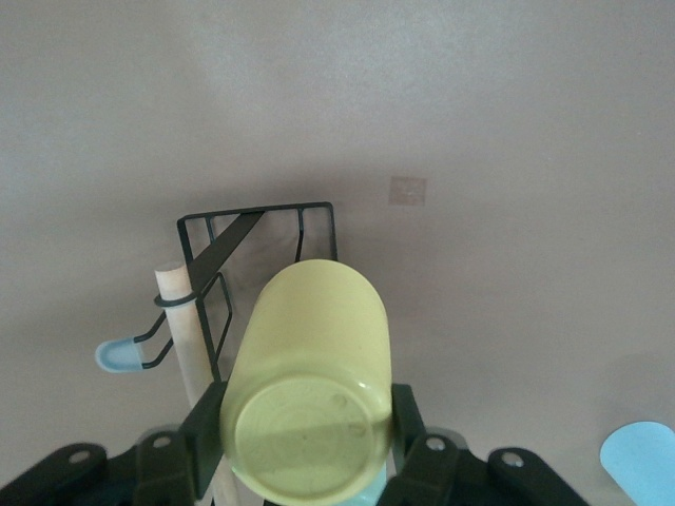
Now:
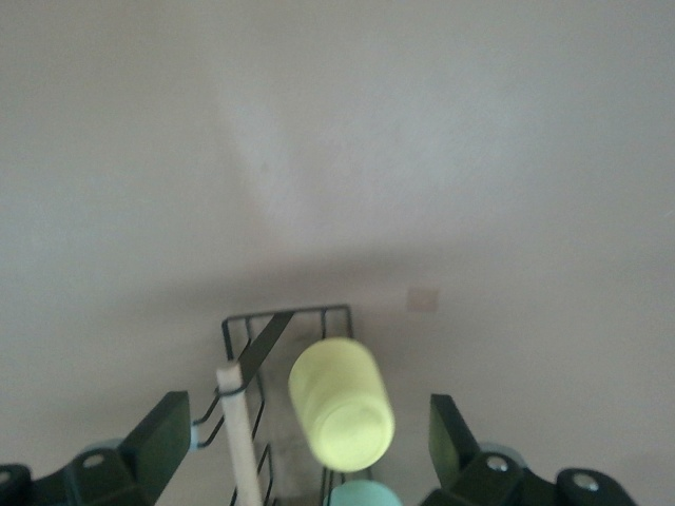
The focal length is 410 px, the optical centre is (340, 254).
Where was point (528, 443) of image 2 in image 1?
[520, 345]
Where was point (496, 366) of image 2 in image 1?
[491, 264]
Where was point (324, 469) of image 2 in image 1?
hidden
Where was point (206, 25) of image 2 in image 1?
out of view
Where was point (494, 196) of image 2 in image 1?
[501, 52]
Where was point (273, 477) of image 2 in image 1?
hidden
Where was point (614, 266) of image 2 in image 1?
[638, 142]
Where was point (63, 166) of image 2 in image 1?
out of view
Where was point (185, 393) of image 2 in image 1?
on the gripper
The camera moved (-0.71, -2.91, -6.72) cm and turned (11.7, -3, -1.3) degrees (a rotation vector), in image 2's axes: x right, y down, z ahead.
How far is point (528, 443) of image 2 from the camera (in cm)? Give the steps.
Match in image 1: (520, 345)
Lens distortion: small
Without the rotation = (520, 345) rotated by (-11.7, 3, 1.3) degrees = (557, 447)
Shift in x = 557 - 528 = 29 px
Pixels from centre = 557 - 340 = 217 px
Depth = (focal length × move right - pixels from centre × move ahead) / shift = (410 × (-0.71) - 217 × (-6.72)) / 29 = (-291.1 - (-1458.24)) / 29 = 1167.14 / 29 = 40.2 cm
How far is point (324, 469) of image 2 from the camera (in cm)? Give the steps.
Match in image 1: hidden, so can't triangulate
Depth ≈ 43.0 cm
